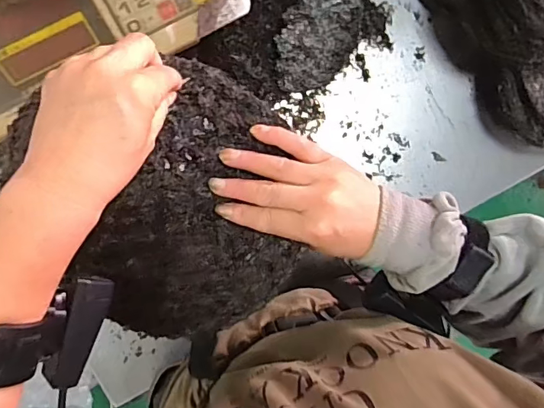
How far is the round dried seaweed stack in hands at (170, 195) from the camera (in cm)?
32.7
